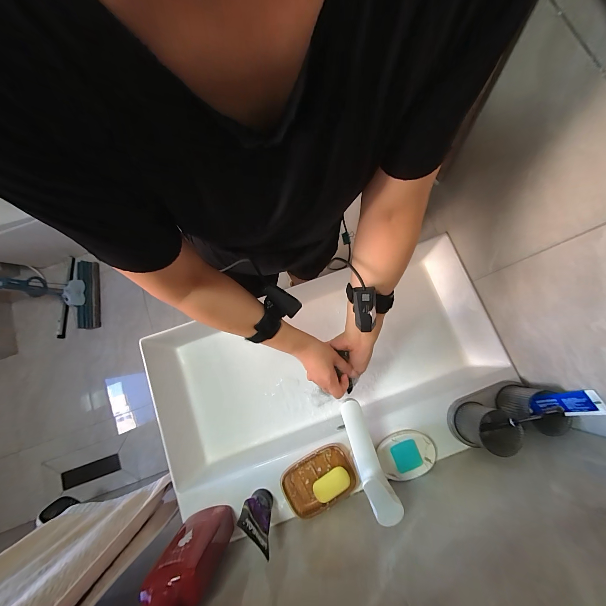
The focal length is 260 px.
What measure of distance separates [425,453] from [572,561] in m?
0.249

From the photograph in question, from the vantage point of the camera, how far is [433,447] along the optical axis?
1.775 feet

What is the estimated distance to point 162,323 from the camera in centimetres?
149.5

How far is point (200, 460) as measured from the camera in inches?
24.92

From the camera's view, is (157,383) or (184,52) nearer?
(184,52)

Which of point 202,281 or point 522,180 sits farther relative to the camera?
point 522,180

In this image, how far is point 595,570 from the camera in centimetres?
27.7

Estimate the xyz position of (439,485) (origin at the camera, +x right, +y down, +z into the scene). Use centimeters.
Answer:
(25.4, 34.0, 48.4)

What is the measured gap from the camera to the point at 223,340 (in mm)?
726

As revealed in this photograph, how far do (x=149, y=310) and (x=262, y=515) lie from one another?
1322 mm

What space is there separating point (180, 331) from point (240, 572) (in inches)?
20.91

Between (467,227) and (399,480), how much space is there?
553mm

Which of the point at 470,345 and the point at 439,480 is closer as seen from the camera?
the point at 439,480

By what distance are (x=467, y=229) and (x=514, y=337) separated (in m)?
0.257

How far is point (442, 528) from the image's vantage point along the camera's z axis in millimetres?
389

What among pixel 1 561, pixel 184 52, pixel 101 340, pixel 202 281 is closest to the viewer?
pixel 184 52

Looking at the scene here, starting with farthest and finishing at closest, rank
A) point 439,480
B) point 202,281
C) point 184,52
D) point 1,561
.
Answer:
point 1,561
point 439,480
point 202,281
point 184,52

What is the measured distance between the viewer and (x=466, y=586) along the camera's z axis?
11.89 inches

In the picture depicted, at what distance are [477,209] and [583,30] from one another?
0.838ft

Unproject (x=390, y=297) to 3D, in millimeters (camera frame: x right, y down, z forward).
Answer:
(149, -9, 442)

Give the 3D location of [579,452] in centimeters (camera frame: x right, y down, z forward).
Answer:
(46.6, 25.2, 43.8)

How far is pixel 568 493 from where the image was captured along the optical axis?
0.380 meters

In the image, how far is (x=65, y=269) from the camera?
5.059 ft
